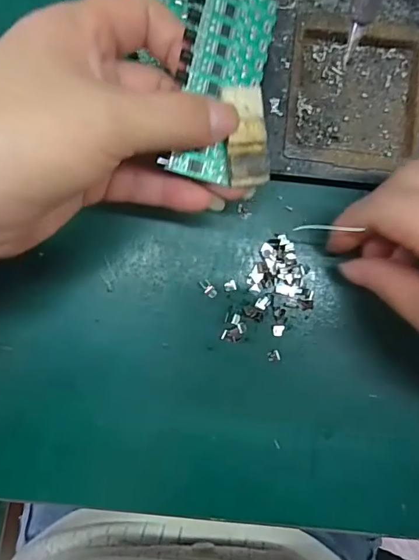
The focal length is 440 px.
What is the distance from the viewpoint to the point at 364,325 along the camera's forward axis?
22.9 cm

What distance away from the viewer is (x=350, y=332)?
22.8cm

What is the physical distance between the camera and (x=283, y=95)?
0.220 m

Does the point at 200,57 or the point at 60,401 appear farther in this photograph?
the point at 60,401

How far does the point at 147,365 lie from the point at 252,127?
0.125 m

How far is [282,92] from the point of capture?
220 millimetres

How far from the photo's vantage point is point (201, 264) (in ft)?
0.747

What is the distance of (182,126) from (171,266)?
0.085m

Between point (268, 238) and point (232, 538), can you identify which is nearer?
point (268, 238)

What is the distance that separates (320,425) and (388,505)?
55mm

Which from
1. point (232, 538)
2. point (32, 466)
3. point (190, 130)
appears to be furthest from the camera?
point (232, 538)

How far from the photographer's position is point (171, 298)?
8.94 inches

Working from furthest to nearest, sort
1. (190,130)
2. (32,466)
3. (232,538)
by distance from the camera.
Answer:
(232,538) → (32,466) → (190,130)

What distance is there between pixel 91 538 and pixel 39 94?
30.3cm

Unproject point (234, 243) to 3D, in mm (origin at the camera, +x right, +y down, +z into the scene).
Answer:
(13, -19, 228)

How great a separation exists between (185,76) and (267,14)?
46mm

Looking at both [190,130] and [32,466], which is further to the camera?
[32,466]

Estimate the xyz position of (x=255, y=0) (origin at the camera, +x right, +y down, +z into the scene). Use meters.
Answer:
(0.019, -0.116, 0.180)

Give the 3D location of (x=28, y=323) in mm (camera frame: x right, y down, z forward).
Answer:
(-90, 21, 222)

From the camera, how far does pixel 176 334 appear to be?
227mm

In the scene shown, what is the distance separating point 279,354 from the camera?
22.5 cm

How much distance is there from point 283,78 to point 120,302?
0.461ft

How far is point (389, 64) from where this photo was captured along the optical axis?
0.230 metres
